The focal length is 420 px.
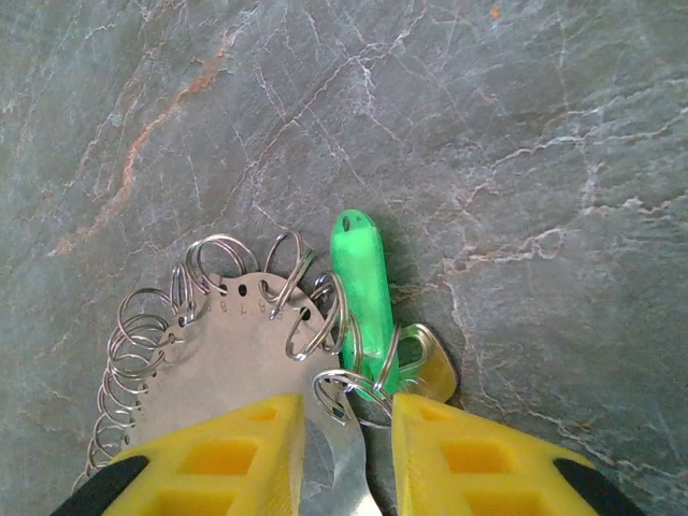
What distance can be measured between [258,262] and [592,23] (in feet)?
0.353

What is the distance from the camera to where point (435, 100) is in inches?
4.01

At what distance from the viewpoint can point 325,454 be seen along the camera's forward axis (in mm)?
123

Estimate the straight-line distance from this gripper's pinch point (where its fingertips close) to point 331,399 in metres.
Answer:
0.028

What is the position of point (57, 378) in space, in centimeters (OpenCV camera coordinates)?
(-16.4, 7.0, 23.5)

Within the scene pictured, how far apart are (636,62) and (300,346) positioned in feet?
0.349

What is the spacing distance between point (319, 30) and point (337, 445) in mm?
121

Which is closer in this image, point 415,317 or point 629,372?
point 629,372

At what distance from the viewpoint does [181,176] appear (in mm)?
164

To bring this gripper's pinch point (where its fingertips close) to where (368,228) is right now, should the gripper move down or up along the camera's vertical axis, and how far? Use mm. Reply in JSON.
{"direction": "up", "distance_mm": 42}

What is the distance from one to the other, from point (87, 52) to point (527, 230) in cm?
23.1

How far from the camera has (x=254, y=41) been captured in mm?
139

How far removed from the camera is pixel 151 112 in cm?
17.7

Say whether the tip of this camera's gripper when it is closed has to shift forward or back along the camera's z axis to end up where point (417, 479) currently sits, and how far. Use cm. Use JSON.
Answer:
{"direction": "back", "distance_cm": 3.0}

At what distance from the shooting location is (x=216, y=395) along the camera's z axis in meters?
0.152

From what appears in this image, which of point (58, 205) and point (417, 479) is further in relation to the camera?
point (58, 205)

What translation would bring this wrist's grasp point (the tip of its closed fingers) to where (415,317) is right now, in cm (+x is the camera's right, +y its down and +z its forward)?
(1.6, -1.9, 1.2)

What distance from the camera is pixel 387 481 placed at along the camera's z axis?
110 millimetres

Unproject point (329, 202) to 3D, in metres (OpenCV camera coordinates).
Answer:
(-0.005, -0.015, 0.121)

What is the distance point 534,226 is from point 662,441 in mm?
46

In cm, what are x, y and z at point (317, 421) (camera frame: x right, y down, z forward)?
(-0.9, 5.0, 12.4)

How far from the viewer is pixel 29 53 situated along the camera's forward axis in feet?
0.843

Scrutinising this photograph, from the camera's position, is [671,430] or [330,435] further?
[330,435]

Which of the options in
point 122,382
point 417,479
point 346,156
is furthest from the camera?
point 122,382

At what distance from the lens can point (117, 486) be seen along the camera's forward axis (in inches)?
2.25

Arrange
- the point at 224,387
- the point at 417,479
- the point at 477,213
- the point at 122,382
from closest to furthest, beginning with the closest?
the point at 417,479 → the point at 477,213 → the point at 224,387 → the point at 122,382
